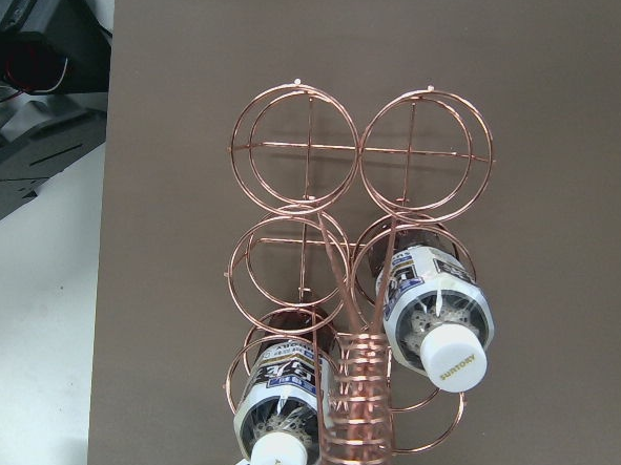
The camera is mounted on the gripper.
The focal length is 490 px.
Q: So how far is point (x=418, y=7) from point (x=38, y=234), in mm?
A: That's roughly 480 millimetres.
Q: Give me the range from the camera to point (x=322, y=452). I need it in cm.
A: I'd say 24.4 centimetres.
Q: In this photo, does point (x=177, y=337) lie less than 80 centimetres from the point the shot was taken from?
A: Yes.
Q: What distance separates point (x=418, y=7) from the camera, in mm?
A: 435 millimetres or so.
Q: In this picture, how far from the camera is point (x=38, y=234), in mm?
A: Somewhere near 571 millimetres.
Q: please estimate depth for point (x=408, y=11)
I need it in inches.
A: The depth is 17.1 inches.
